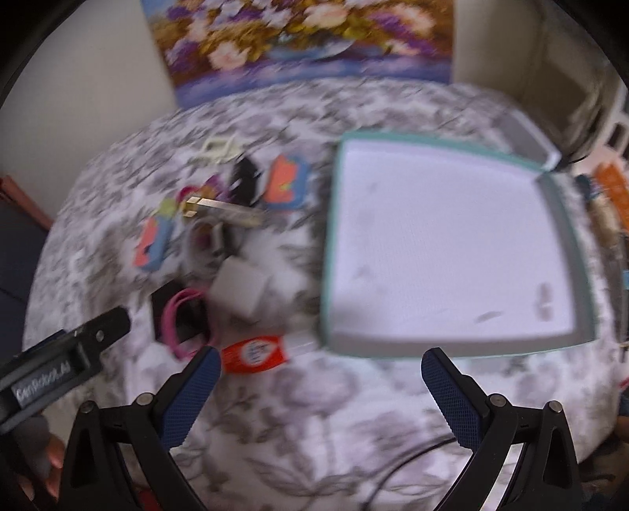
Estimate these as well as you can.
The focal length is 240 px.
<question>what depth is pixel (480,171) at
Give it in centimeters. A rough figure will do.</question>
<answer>It's roughly 23 cm from the lens.</answer>
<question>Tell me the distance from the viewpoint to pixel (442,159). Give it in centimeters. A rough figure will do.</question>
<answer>That's 24 cm.</answer>
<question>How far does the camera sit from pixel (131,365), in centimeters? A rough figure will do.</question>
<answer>It's 20 cm away.</answer>
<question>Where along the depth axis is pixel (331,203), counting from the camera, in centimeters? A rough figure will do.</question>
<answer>Roughly 23 cm from the viewpoint.</answer>
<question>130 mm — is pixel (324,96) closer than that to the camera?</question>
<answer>Nope.</answer>
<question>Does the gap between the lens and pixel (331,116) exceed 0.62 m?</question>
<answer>Nope.</answer>
